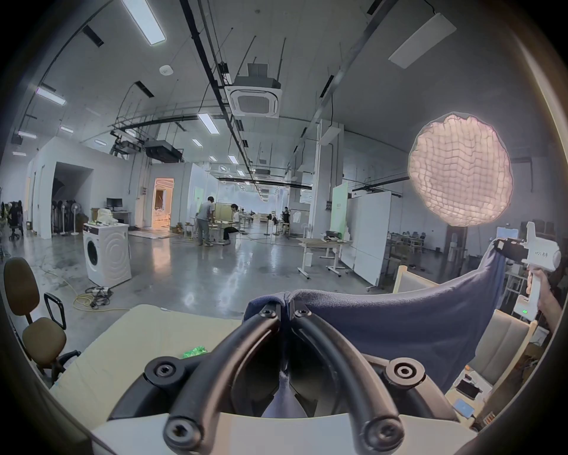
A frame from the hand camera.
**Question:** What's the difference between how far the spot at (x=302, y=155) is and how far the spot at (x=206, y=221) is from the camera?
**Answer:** Around 2.13 meters deeper.

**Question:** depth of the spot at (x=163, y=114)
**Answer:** The depth is 4.51 meters.

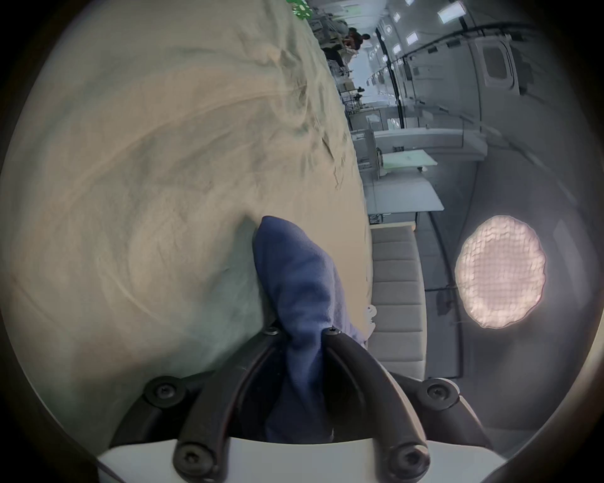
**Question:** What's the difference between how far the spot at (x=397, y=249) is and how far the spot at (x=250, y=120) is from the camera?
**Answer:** Around 0.98 meters deeper.

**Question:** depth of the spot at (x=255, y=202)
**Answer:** The depth is 0.16 meters.

